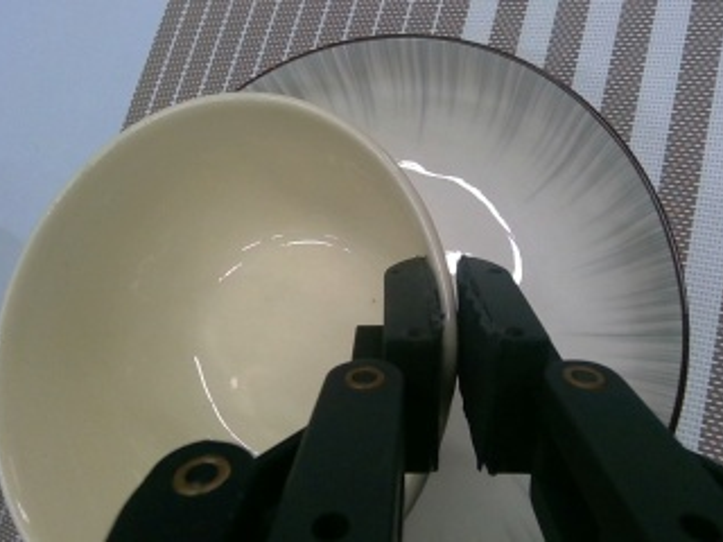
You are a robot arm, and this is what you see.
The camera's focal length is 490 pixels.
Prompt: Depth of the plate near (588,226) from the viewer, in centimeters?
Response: 14.2 cm

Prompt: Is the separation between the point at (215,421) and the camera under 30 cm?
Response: Yes

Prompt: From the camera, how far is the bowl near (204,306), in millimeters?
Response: 171 mm

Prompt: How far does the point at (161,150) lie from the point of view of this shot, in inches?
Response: 4.8 in

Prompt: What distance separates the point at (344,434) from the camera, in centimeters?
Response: 6.1 cm

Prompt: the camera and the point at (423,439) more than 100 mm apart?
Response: No

